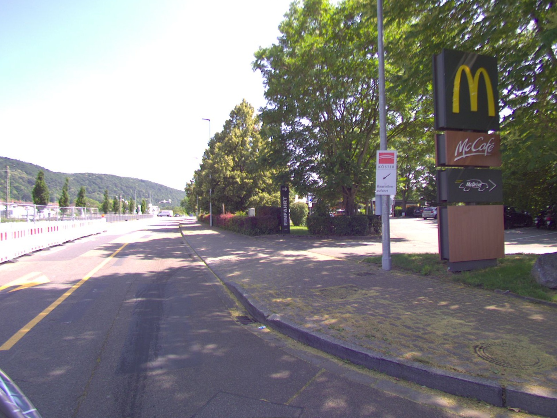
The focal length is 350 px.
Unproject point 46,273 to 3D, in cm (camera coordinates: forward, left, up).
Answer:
(903, 604, -164)

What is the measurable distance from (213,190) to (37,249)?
20.2 metres

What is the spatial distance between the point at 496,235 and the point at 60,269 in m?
11.1

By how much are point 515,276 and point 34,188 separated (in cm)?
4209

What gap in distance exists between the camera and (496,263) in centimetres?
718

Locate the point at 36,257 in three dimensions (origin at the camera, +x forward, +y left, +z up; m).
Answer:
(12.57, 8.80, -1.73)

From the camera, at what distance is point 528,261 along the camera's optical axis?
733 centimetres

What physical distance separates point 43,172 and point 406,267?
40068mm

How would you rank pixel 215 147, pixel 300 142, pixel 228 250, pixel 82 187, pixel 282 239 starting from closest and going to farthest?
pixel 228 250, pixel 282 239, pixel 300 142, pixel 215 147, pixel 82 187

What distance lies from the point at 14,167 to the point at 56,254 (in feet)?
176

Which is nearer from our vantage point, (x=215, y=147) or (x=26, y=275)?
(x=26, y=275)

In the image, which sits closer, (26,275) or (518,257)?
(518,257)

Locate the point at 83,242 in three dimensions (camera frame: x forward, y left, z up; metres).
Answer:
(19.95, 11.23, -1.86)

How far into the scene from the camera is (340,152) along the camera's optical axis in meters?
19.4

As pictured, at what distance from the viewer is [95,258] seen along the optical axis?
40.0 ft

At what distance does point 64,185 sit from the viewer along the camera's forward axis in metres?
43.3

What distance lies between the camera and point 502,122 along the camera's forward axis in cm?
728

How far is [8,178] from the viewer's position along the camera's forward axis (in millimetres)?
54950

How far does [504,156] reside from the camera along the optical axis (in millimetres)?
6693

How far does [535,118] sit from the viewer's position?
6940mm

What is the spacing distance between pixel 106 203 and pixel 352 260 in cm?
6340

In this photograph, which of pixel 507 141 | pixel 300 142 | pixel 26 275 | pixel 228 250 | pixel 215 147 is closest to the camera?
pixel 507 141
